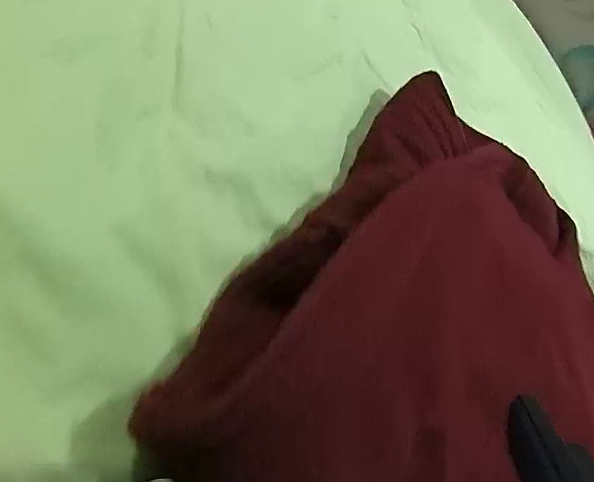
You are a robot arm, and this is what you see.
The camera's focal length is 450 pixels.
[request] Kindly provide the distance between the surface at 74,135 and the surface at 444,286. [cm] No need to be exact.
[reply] 13 cm
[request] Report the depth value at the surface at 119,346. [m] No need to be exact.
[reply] 0.11 m
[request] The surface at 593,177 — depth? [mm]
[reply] 427 mm
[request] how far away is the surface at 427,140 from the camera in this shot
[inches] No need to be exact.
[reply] 8 in
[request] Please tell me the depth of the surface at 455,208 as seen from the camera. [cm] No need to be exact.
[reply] 18 cm
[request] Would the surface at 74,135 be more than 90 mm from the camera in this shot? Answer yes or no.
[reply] yes
